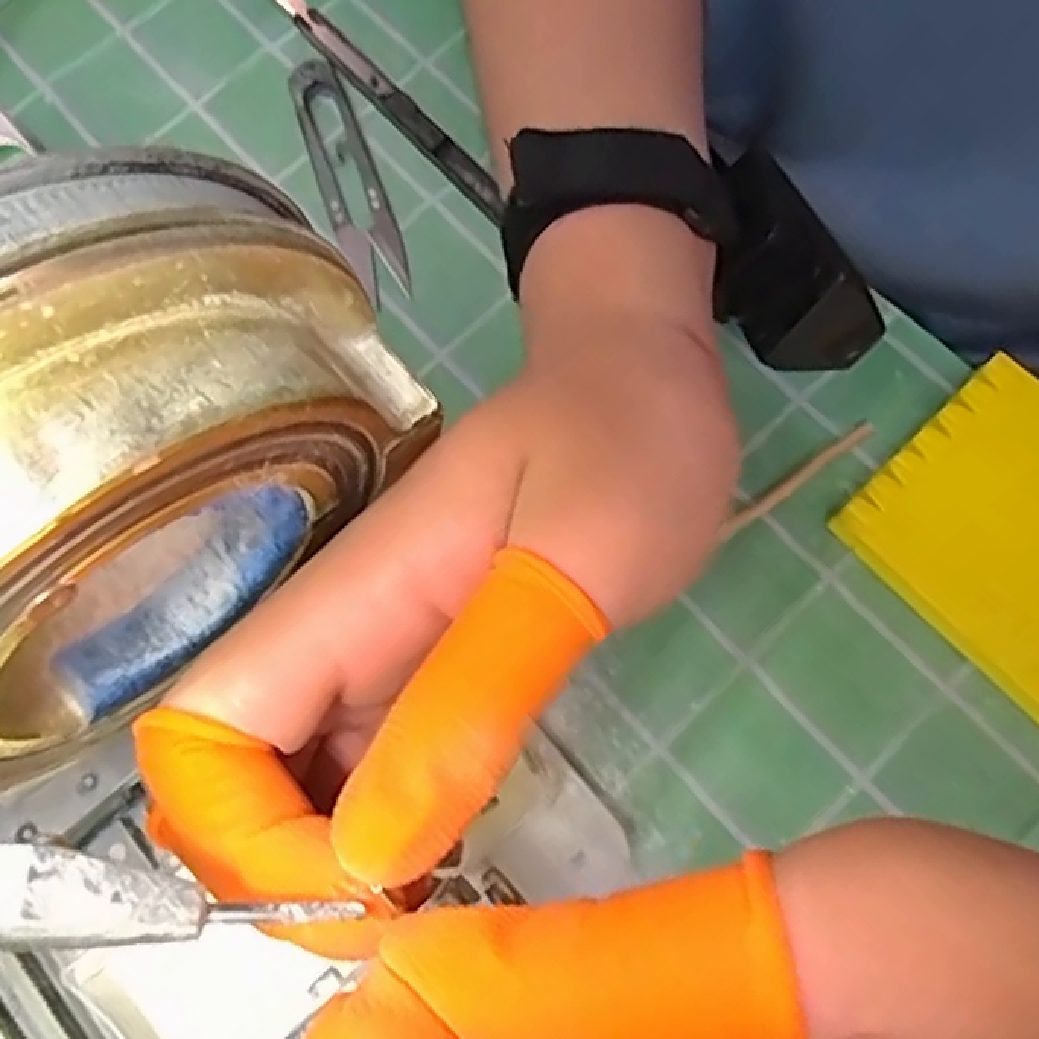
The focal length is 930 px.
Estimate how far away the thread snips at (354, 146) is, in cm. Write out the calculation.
Edge pixels: (294, 68), (380, 305)
True size ≈ 9.2 cm
Apparent size = √((380 - 294)² + (305 - 68)²) = 252 px
Depth = focal length × true size / apparent size = 930 × 9.2 / 252 = 34.0 cm
